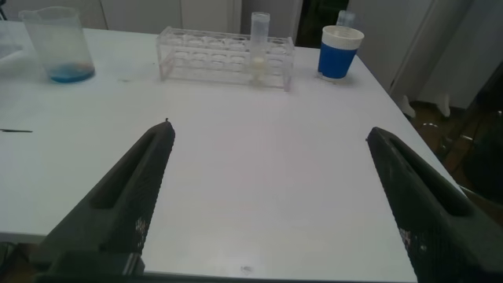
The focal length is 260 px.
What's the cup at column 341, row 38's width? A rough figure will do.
6 centimetres

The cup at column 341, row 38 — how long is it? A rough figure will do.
10 centimetres

